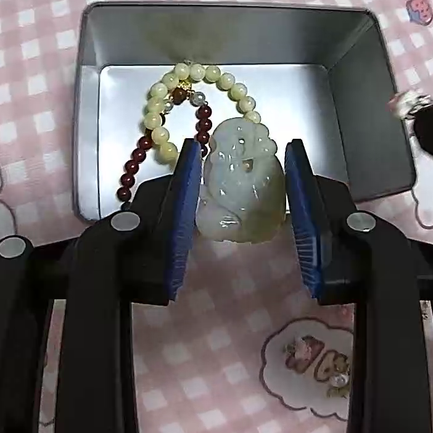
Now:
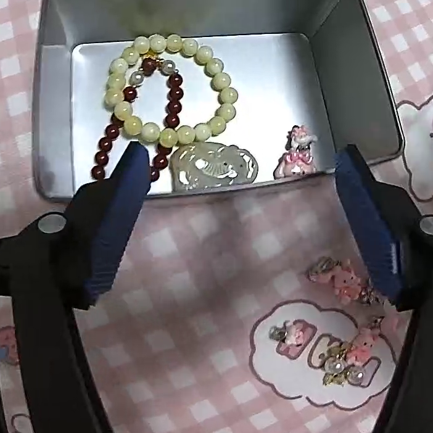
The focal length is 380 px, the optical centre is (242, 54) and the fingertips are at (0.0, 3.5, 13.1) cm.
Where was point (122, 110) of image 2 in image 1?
[160, 134]
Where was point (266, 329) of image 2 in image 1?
[277, 344]
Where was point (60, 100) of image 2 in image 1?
[90, 120]
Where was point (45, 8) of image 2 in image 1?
[84, 32]
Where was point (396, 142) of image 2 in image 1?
[409, 174]
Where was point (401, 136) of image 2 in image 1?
[413, 168]
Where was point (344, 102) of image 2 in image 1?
[360, 133]
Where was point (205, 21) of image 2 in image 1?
[231, 48]
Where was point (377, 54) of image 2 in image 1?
[394, 87]
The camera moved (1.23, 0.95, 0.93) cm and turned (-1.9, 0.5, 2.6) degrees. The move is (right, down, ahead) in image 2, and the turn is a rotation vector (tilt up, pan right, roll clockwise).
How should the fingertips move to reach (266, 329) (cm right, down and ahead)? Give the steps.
Same point in image 1: (277, 344)
Lens distortion: too large to triangulate
Estimated depth: about 15.7 cm
Right of the camera: about 1.2 cm
Down from the camera: about 14.2 cm
Offset = (right, down, depth) - fingertips = (1.2, 14.2, 15.7) - (0.0, 3.5, 13.1) = (1.2, 10.7, 2.6) cm
Between the fingers? no
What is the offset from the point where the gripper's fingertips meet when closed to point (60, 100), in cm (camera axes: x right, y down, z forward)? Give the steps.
Same point in image 1: (90, 120)
Lens distortion: too large to triangulate
Estimated depth: about 16.2 cm
Right of the camera: about -8.5 cm
Down from the camera: about 2.2 cm
Offset = (right, down, depth) - fingertips = (-8.5, 2.2, 16.2) - (0.0, 3.5, 13.1) = (-8.5, -1.3, 3.1) cm
Between the fingers? no
